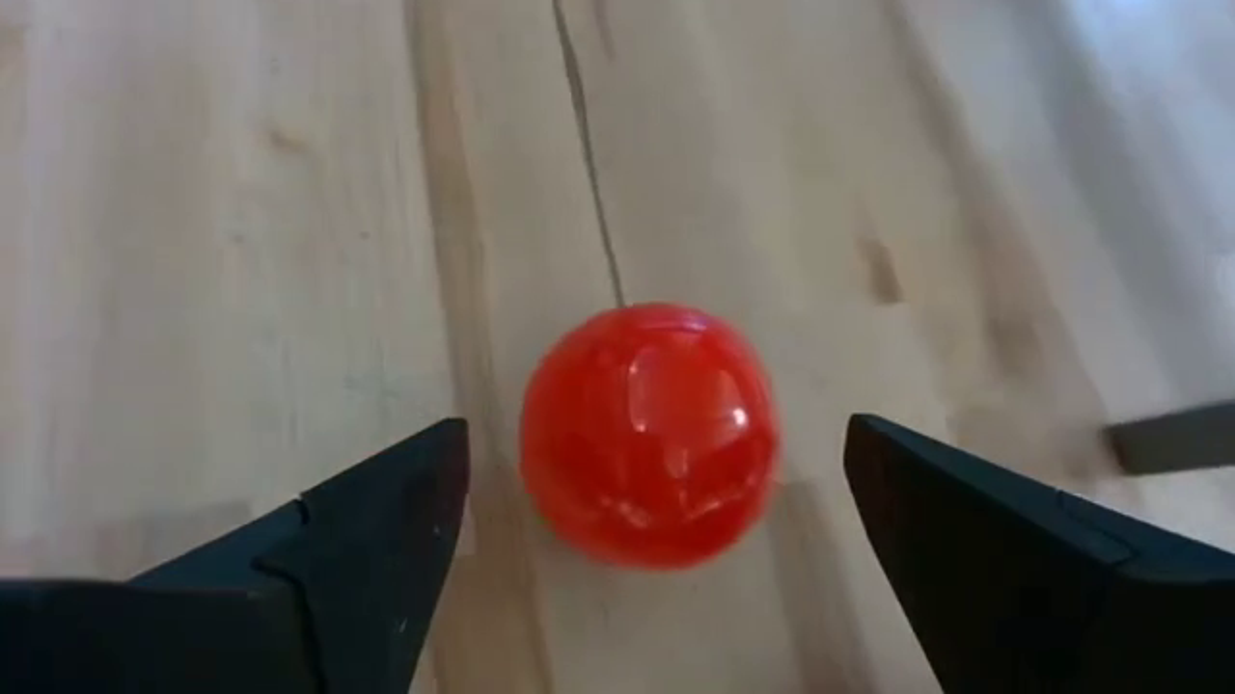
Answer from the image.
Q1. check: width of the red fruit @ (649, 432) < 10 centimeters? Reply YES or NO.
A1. YES.

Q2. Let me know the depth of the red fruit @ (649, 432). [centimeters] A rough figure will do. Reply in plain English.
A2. The estimated depth of the red fruit @ (649, 432) from the camera is 11 centimeters.

